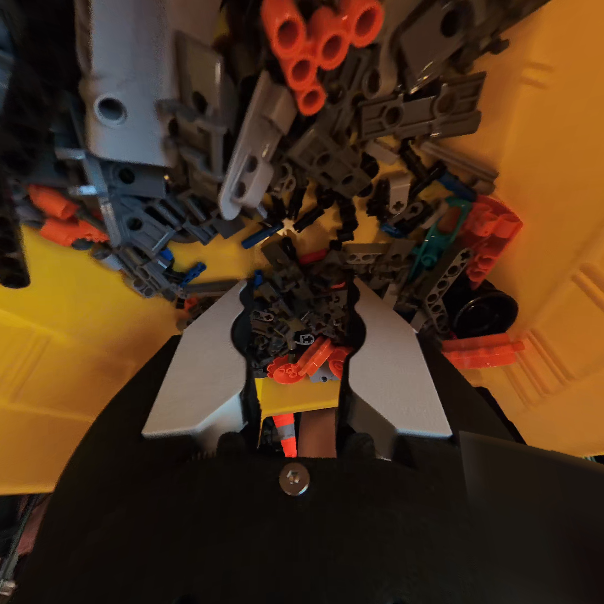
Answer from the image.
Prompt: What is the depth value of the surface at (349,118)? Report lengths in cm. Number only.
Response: 7.9

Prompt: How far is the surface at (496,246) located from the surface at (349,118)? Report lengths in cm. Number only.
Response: 8.4

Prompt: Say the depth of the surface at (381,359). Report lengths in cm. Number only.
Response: 8.2

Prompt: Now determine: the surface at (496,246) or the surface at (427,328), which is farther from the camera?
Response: surface at (427,328)

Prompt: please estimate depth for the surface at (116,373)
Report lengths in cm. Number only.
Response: 12.4

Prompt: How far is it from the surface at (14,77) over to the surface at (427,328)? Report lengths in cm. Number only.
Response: 17.7

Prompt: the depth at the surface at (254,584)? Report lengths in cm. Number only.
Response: 3.8

